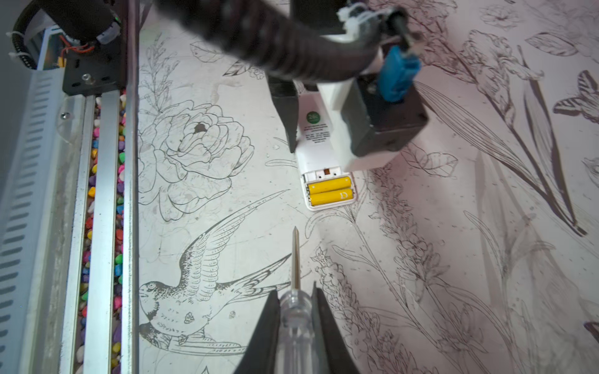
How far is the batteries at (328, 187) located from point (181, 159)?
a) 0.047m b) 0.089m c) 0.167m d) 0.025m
c) 0.167m
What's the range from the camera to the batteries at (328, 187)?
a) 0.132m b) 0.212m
b) 0.212m
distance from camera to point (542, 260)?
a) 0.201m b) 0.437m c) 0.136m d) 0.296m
a) 0.201m
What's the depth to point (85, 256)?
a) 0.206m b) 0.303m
a) 0.206m
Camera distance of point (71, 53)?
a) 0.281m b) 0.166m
a) 0.281m
